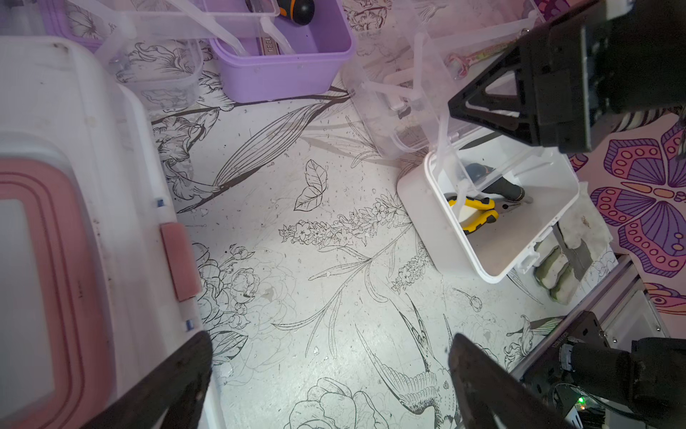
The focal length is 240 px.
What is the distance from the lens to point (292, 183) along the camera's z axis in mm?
290

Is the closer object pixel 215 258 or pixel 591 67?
pixel 591 67

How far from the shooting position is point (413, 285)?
317 mm

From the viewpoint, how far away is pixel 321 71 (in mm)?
278

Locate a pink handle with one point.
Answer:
(44, 259)

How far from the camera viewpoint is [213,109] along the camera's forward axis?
0.278m

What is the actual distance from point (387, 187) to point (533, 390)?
1.109 feet

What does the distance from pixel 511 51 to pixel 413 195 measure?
17.7 centimetres

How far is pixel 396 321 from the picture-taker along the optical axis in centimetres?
29.7

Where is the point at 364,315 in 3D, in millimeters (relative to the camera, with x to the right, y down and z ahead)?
(38, 116, 285)

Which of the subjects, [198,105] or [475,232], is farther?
[475,232]

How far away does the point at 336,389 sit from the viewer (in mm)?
256

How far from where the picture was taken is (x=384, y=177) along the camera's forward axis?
33.8 cm

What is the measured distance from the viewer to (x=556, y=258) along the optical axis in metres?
0.411

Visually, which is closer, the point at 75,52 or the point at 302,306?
the point at 75,52

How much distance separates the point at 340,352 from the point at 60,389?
8.64 inches

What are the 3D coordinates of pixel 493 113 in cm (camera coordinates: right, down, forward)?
(13.3, -7.5, 19.7)

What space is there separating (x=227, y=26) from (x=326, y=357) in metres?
0.312
